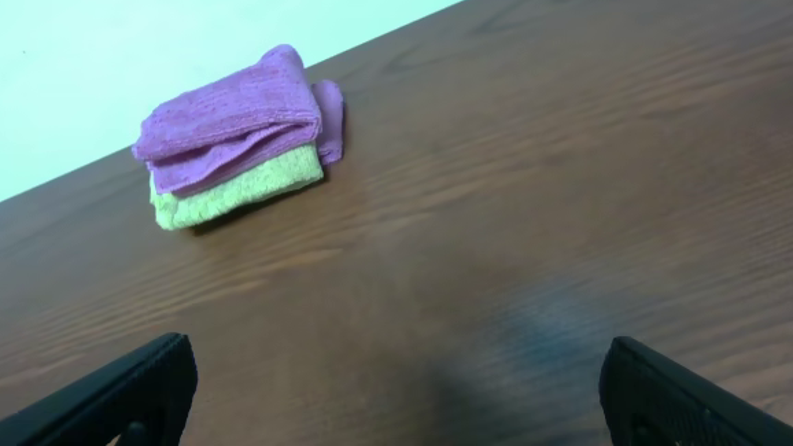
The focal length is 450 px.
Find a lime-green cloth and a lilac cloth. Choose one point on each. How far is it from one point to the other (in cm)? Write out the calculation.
Lime-green cloth: at (290, 170), depth ≈ 37.4 cm
Lilac cloth: at (247, 117), depth ≈ 35.9 cm
Offset across the image ≈ 5.2 cm
Depth offset = 37.4 − 35.9 = 1.5 cm
Distance = √(offset across the image² + depth offset²) = √(5.2² + 1.5²) = 5.4 cm
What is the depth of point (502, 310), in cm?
25.1
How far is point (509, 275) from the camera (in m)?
0.265
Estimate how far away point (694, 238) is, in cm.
24.2
